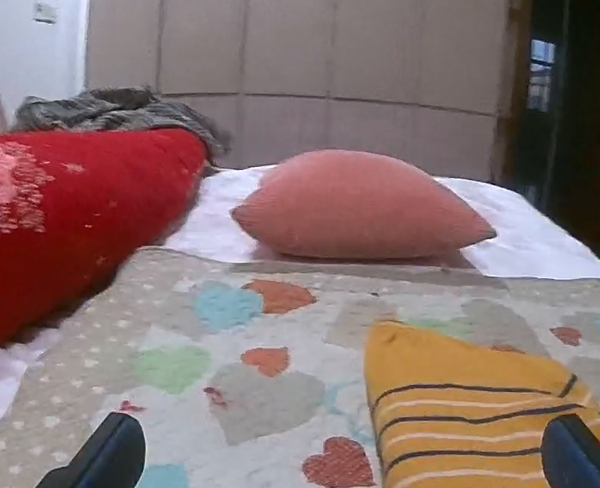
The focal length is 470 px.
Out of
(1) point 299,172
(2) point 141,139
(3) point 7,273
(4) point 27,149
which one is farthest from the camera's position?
(2) point 141,139

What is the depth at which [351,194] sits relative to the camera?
2.431 ft

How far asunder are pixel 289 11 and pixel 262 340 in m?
1.982

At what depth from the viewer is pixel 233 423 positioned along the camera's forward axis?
40.2 cm

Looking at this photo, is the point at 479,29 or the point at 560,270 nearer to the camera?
the point at 560,270

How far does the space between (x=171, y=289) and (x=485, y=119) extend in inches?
80.41

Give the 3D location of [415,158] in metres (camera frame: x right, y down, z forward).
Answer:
(0.576, -0.436, 2.292)

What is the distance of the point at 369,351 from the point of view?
460 mm

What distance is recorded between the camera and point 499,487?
0.248 m

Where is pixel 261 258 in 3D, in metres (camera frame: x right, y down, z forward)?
(-0.067, 0.025, 0.810)

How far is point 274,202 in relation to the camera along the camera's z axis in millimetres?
731

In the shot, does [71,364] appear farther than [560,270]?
No

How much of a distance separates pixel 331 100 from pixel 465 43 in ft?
2.403

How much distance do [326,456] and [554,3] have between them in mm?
3516

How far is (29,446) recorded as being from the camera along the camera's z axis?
33.4cm

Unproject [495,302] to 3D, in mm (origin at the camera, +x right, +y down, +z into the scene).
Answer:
(284, 83, 640)

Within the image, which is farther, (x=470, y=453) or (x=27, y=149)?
(x=27, y=149)

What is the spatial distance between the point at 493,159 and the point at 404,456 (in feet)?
7.438

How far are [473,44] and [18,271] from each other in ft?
7.331

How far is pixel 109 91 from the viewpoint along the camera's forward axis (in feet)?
3.836

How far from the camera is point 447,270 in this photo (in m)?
0.743

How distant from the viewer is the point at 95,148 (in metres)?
0.712

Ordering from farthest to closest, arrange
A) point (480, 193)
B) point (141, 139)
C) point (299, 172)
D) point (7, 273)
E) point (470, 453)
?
point (480, 193) → point (141, 139) → point (299, 172) → point (7, 273) → point (470, 453)
